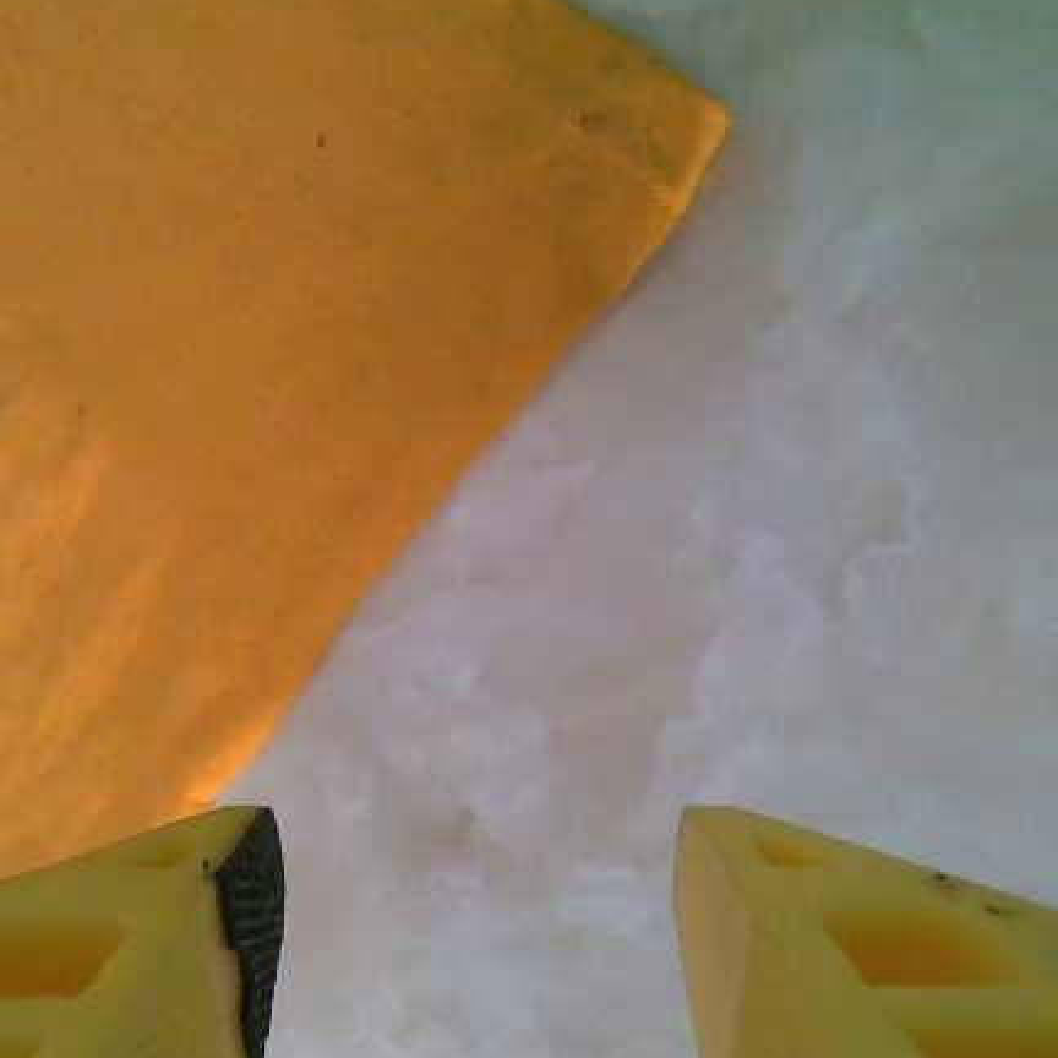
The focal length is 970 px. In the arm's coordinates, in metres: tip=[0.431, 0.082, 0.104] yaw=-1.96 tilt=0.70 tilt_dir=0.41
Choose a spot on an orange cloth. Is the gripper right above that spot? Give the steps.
Orange cloth: at (140, 236)
Where the gripper would land: (736, 692)
Offset right in the picture ≈ -0.148 m
Offset up in the picture ≈ 0.102 m
Picture right, in the arm's axes = (cos(yaw), sin(yaw)) = (cos(-1.96), sin(-1.96)) = (-0.379, -0.925)
Picture up, in the arm's axes = (-sin(yaw), cos(yaw)) = (0.925, -0.379)
Move = offset right × picture right + offset up × picture up = -0.148 × (-0.379, -0.925) + 0.102 × (0.925, -0.379) = (0.150, 0.098) m
New position = tip + move = (0.431, 0.082) + (0.150, 0.098) = (0.581, 0.180) m
Distance to move = √(0.150² + 0.098²) = 0.179 m
Lined up (within 0.02 m)? 0.179 ≥ 0.02, so no
